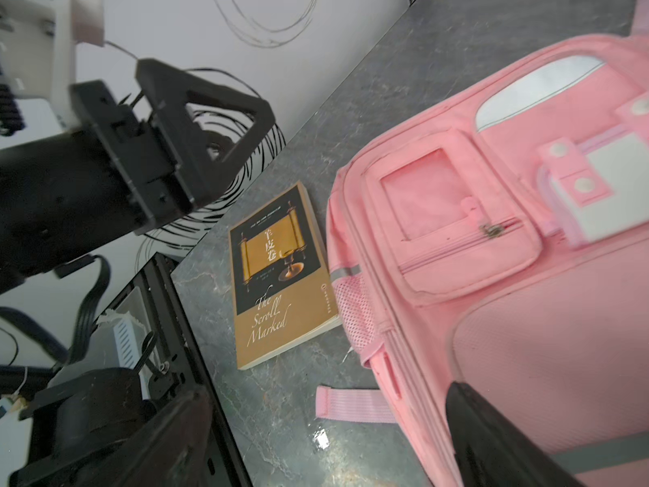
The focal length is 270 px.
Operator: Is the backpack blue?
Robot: No, it's pink.
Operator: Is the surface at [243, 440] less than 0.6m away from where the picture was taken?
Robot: Yes
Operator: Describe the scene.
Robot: A pink bag with zips and a mesh side pocket lies on a grey marbled surface, next to a book with a brown and black cover. Black robot parts and cables are on the left, with a white wall behind them. Dark, blurry gripper fingers show at the bottom edge.
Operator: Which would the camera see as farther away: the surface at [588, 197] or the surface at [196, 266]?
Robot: surface at [196, 266]
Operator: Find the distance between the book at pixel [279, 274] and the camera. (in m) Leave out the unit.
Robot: 0.36
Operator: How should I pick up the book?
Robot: Grip it across the spine, keeping it closed.
